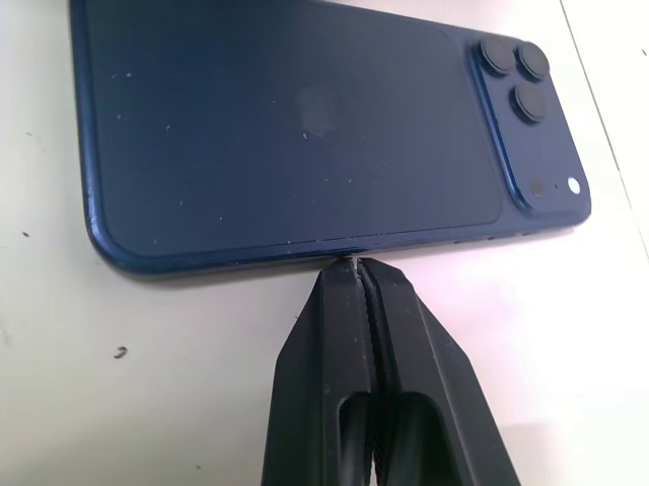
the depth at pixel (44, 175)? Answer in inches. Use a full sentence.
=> From the lens, pixel (44, 175) is about 3.2 inches away.
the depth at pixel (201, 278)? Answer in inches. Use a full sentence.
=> From the lens, pixel (201, 278) is about 3.5 inches away.
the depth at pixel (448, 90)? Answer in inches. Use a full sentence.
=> From the lens, pixel (448, 90) is about 4.9 inches away.
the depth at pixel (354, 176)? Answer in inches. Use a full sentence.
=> From the lens, pixel (354, 176) is about 4.0 inches away.
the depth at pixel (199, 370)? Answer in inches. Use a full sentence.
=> From the lens, pixel (199, 370) is about 3.4 inches away.
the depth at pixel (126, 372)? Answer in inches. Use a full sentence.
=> From the lens, pixel (126, 372) is about 3.2 inches away.
